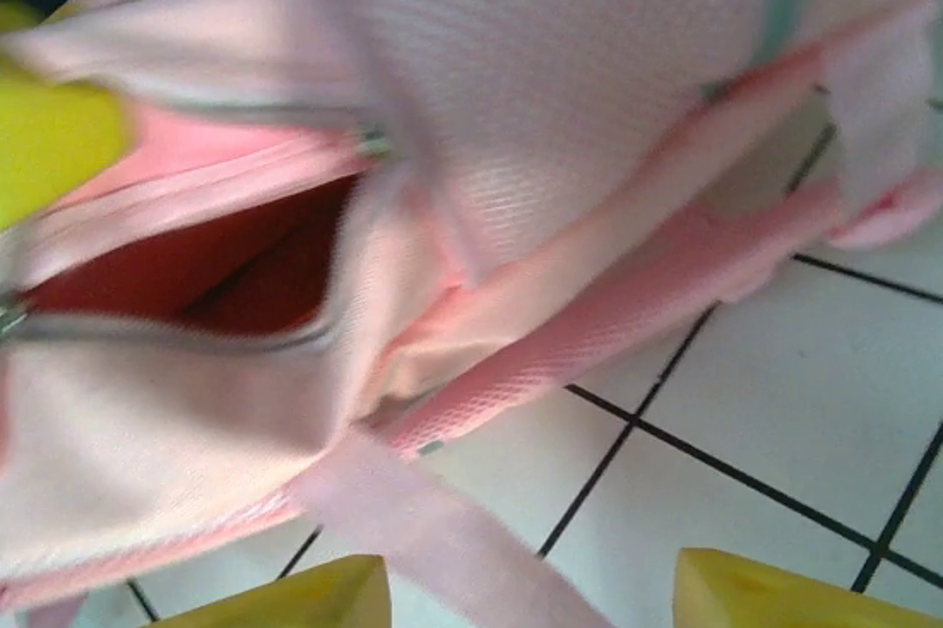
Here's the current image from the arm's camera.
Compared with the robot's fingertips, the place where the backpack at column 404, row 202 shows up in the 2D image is higher.
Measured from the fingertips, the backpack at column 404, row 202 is 84 mm away.
